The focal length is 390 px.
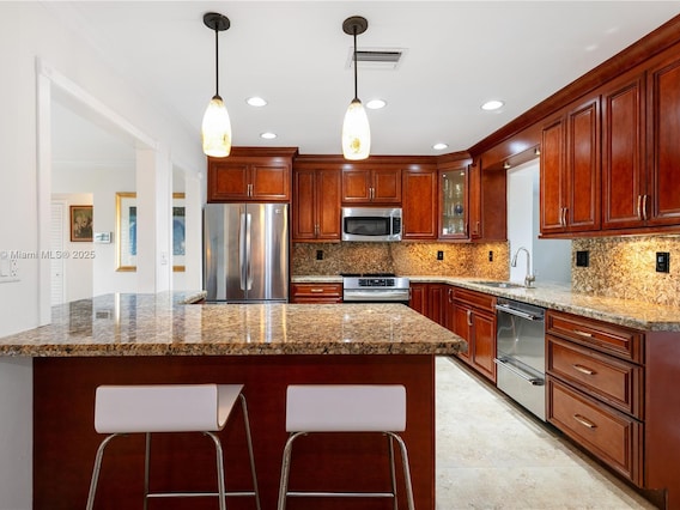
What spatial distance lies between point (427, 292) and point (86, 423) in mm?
3403

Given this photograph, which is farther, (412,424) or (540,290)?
(540,290)

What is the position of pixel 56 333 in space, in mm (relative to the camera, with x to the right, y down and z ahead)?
(-1050, 290, 1418)

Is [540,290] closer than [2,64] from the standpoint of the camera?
No

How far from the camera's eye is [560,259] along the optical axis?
13.0ft

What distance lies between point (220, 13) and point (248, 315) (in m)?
1.39

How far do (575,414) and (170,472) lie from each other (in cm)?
216

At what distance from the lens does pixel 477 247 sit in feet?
15.8

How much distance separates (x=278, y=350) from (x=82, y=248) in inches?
192

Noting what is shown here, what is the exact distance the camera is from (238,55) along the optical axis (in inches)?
85.0

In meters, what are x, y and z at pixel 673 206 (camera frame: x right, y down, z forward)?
(1.63, -0.24, 2.00)

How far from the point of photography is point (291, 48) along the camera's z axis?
2.09 metres

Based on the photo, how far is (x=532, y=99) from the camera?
290 cm

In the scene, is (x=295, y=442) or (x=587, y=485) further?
(x=587, y=485)

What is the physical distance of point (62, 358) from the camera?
1522mm

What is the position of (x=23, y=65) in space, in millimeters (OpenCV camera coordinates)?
(-1232, -737, 1483)

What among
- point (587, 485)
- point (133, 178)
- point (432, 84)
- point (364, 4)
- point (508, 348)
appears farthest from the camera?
point (133, 178)

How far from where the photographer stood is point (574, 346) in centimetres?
231

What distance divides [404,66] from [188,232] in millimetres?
2568

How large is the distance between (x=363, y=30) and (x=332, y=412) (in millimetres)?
1725

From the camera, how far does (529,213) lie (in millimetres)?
4142

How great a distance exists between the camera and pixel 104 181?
4980 millimetres

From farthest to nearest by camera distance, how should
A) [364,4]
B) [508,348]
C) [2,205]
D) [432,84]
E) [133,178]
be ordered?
1. [133,178]
2. [508,348]
3. [432,84]
4. [364,4]
5. [2,205]
